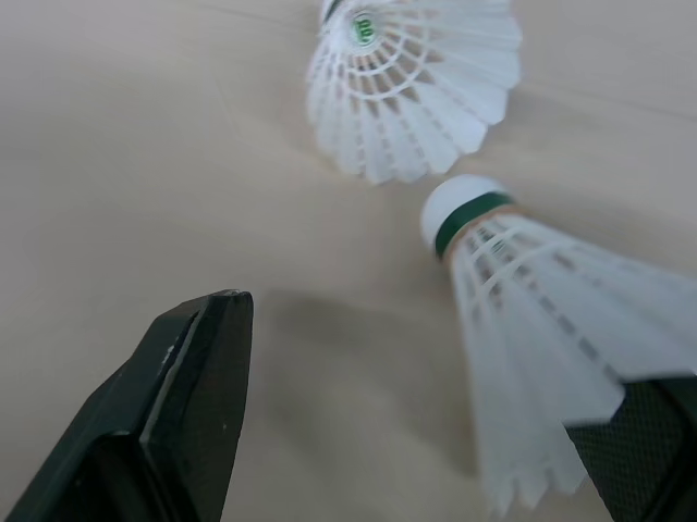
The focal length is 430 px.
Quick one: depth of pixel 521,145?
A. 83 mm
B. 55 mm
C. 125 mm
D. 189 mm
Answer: C
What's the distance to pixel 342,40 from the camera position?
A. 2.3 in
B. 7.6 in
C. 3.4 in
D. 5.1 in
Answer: D
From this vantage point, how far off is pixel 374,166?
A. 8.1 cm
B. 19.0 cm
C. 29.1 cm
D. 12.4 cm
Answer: D
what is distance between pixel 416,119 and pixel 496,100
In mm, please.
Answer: 24 mm.
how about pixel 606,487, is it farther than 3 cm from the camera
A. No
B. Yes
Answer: B
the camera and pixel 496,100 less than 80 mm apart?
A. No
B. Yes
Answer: A
